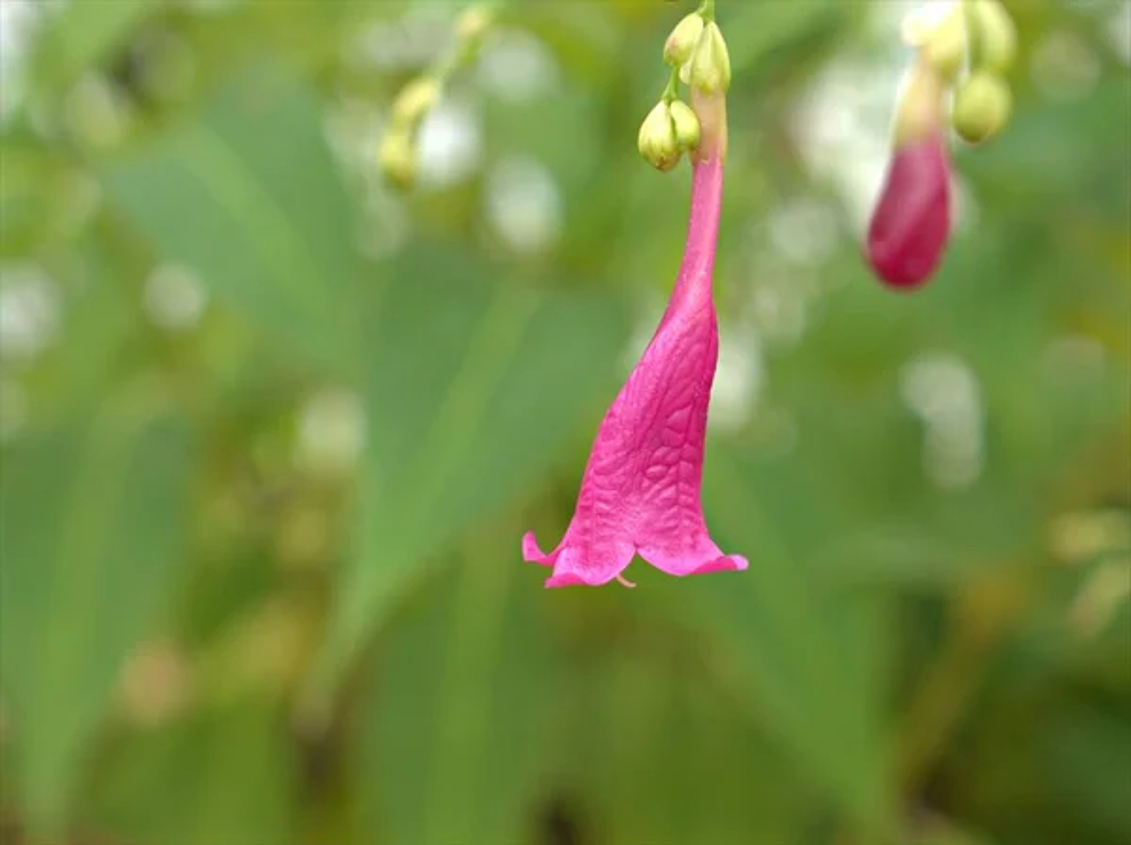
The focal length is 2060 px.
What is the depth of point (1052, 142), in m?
0.210
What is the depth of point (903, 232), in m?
0.159
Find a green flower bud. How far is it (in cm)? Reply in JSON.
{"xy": [981, 108], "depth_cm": 15.1}
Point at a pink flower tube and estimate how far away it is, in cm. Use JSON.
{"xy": [658, 423], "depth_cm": 14.9}
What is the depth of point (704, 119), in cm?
15.0
